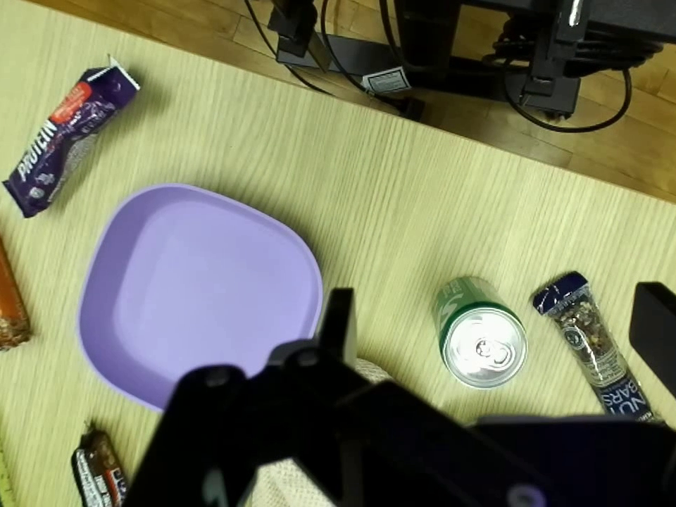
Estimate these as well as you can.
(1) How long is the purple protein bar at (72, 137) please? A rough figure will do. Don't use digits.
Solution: six inches
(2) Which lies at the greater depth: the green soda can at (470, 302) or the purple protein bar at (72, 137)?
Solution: the purple protein bar
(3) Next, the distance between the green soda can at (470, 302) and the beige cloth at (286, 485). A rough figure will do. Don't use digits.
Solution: eight inches
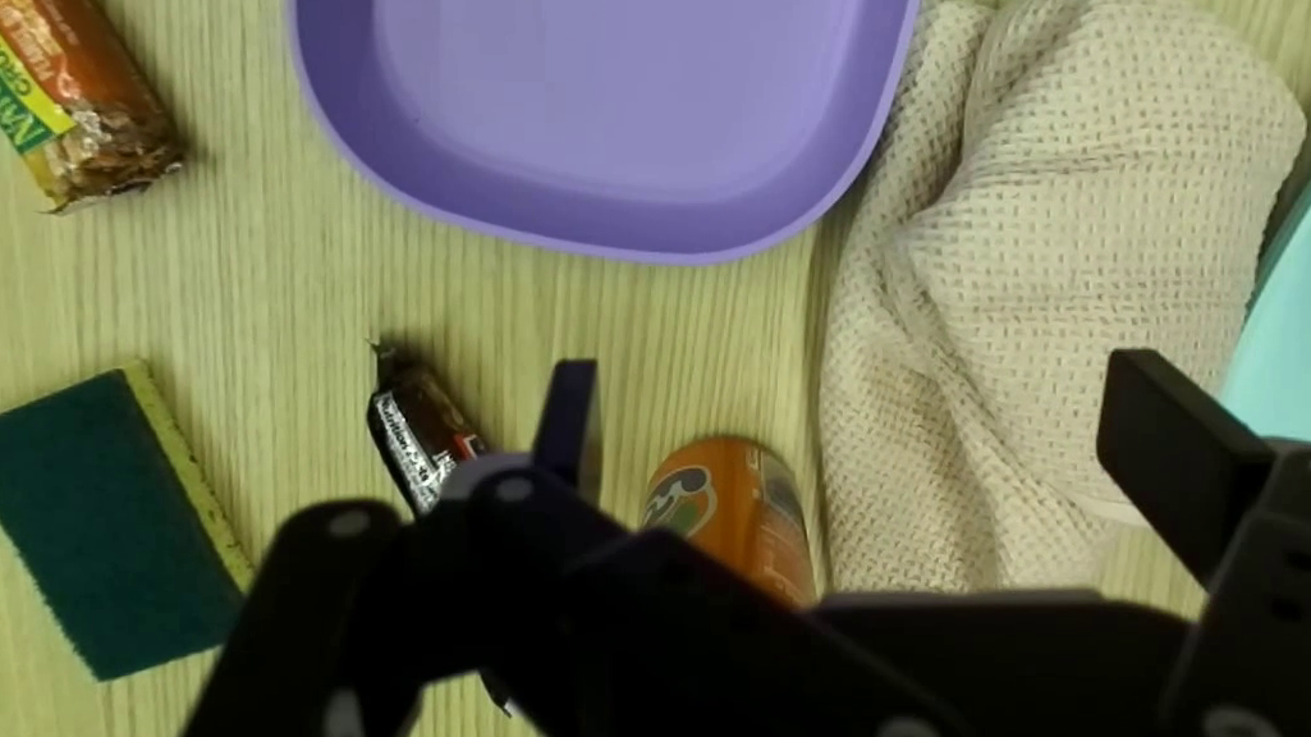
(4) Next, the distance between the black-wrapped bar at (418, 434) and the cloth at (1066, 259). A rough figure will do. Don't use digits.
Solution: eight inches
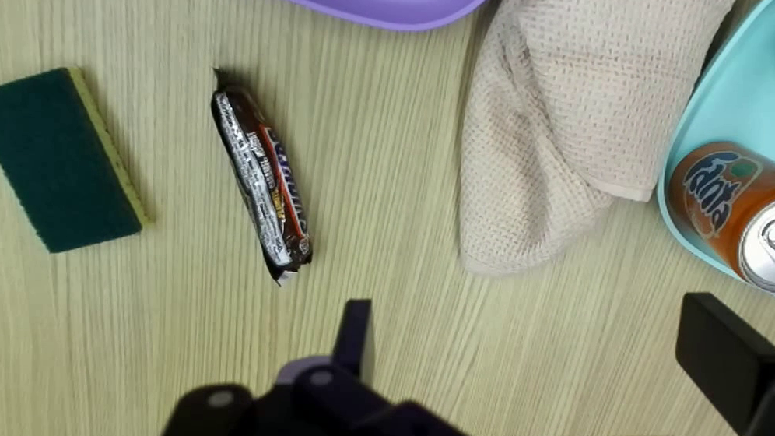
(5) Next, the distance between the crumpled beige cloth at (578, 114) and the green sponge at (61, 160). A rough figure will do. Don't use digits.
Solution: thirteen inches
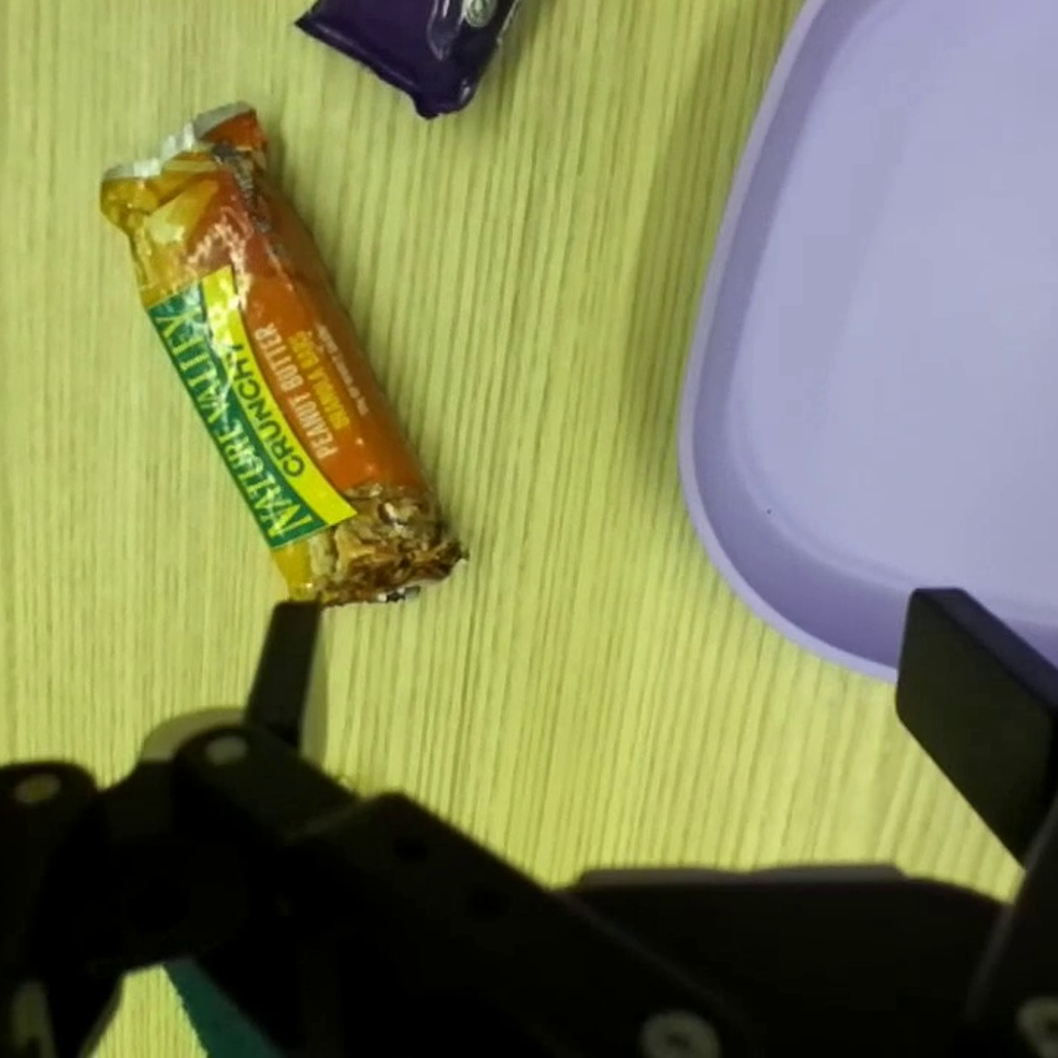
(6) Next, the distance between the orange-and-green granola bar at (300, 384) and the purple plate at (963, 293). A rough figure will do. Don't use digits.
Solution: six inches
